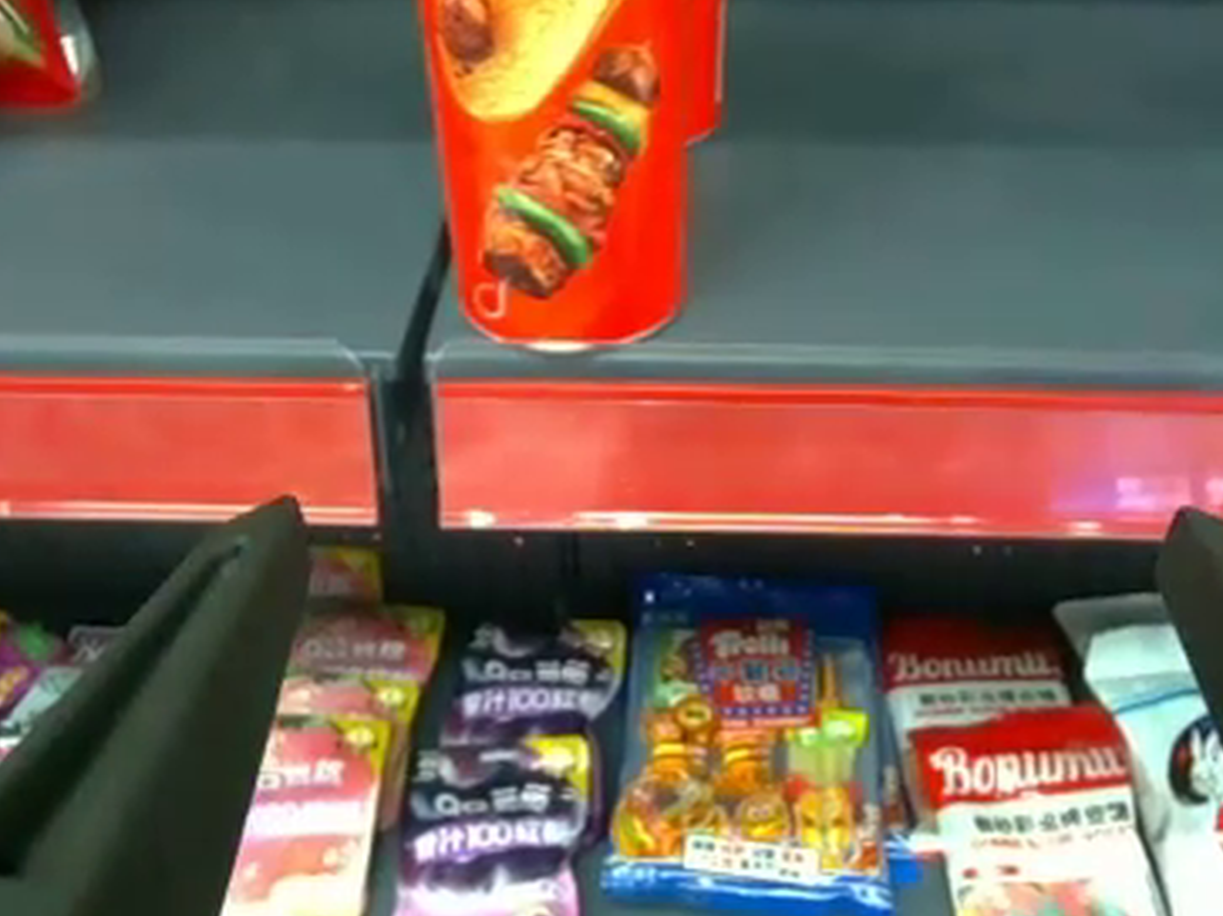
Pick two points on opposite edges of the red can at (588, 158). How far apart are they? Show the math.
Real size ≈ 6.0 cm
Edges: (443, 158), (685, 158)
Apparent size = 685 - 443 = 242 px
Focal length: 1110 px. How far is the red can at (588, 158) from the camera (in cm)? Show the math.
Distance = focal length * real size / apparent size = 1110 * 6.0 / 242 = 27.5 cm
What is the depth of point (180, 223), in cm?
35.1
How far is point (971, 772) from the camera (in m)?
0.639
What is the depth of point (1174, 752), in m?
0.645
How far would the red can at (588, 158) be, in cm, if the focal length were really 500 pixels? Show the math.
Distance = focal length * real size / apparent size = 500 * 6.0 / 242 = 12.4 cm
